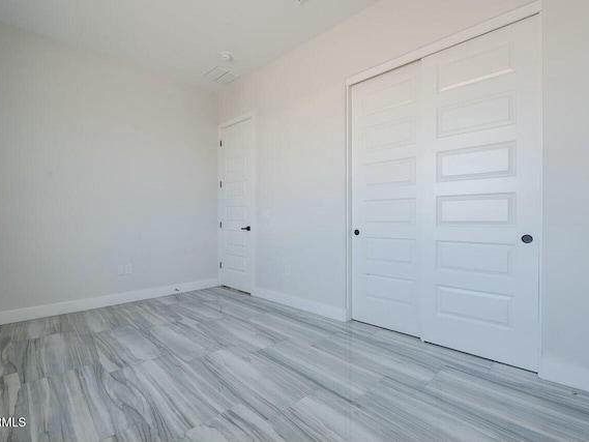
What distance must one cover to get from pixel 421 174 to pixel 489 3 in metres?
1.30

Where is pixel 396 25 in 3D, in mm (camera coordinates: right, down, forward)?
(928, -1783, 2704)

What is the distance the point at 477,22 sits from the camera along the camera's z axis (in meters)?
2.28

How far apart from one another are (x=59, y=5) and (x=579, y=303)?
489 cm

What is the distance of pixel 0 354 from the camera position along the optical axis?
2256 millimetres

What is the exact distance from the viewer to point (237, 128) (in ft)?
14.6

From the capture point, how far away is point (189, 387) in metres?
1.85

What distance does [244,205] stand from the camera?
4334mm

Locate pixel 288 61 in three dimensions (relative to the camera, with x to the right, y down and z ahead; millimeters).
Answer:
(-84, -1995, 3662)

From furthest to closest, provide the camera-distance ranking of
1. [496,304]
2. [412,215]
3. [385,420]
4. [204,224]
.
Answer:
[204,224], [412,215], [496,304], [385,420]

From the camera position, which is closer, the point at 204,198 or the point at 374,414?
the point at 374,414

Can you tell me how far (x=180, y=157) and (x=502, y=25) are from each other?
3.92m

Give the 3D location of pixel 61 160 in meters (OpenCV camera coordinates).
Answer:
(-2.73, -0.70, 3.32)

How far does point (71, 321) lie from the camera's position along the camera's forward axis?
305 cm

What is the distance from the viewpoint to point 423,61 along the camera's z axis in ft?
8.47

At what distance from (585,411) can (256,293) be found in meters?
3.25

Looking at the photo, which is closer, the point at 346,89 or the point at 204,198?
the point at 346,89

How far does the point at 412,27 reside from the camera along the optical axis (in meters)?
2.61

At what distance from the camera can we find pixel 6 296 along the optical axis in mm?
2966

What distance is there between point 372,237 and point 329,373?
4.58 feet

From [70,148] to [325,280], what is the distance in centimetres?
338

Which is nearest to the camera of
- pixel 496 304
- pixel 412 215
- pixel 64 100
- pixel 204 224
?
pixel 496 304
